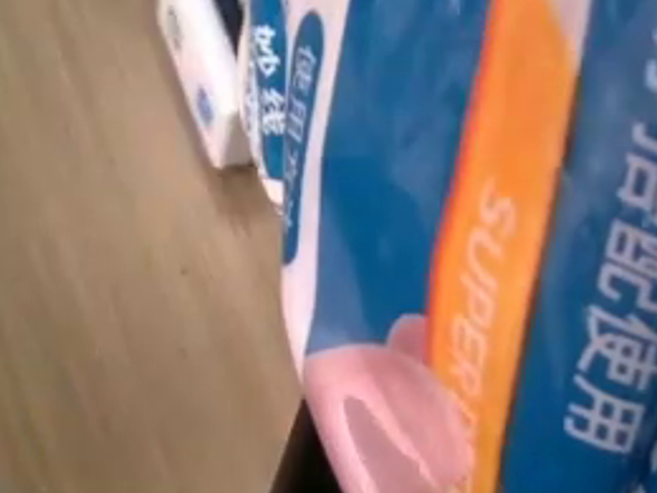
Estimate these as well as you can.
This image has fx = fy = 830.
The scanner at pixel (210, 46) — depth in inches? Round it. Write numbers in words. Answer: Fourteen inches
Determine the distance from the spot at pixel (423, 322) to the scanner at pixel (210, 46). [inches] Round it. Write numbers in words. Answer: Twelve inches
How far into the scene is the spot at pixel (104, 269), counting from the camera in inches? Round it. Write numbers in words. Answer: Fourteen inches
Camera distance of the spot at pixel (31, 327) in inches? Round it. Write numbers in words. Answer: Fourteen inches
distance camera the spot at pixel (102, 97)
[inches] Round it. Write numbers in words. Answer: Sixteen inches
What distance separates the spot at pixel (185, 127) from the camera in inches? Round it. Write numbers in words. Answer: Sixteen inches
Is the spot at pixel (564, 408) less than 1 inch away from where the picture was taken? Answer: No
